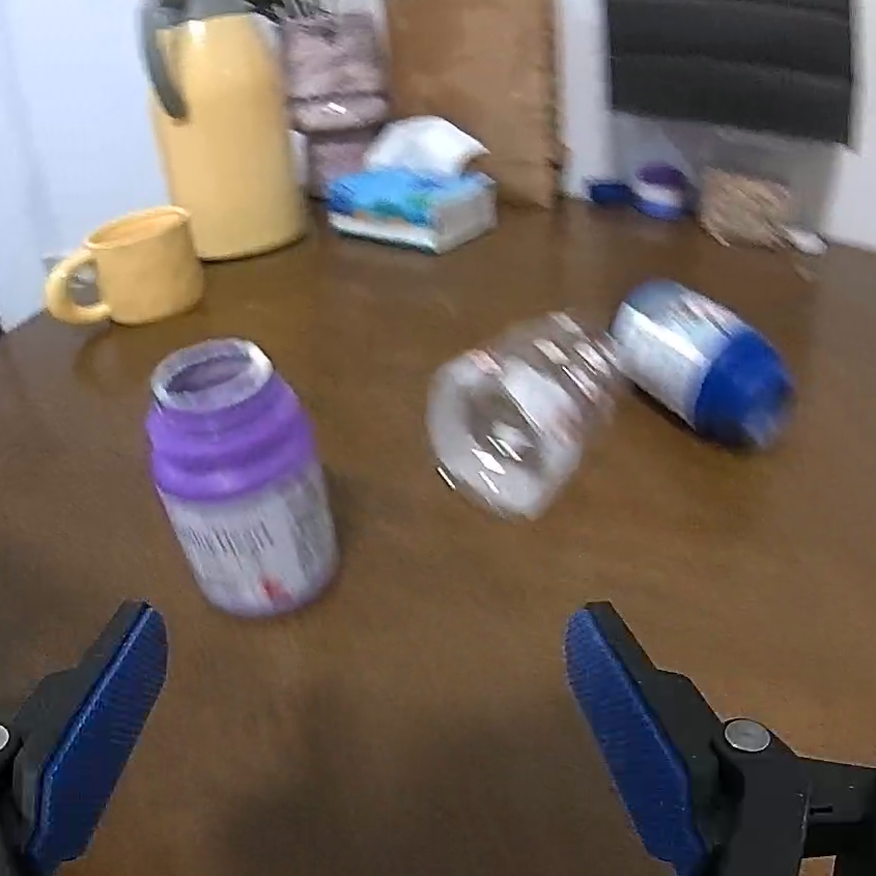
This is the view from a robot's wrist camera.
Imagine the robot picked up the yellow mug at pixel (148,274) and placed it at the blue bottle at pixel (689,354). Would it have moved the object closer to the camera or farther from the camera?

closer

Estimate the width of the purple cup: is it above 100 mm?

nope

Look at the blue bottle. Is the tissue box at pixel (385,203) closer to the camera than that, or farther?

farther

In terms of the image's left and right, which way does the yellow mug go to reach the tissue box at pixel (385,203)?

right

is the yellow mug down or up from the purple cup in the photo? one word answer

up

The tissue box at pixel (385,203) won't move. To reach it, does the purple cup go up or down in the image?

up

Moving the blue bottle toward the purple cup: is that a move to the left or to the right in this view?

left

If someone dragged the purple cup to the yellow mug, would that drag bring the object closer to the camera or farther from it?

farther

